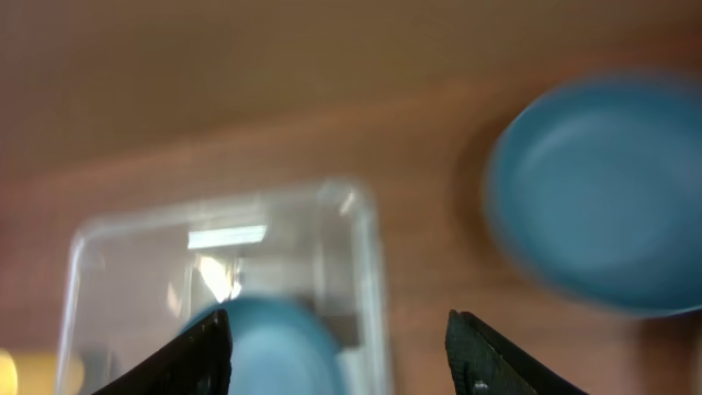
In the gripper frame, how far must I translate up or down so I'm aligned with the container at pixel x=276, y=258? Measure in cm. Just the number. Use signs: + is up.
-15.6
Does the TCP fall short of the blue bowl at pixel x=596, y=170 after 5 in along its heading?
Yes.
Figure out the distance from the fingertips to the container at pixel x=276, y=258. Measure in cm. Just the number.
31.4
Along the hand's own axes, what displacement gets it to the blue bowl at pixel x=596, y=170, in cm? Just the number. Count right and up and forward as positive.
[23.5, -4.6, 24.7]
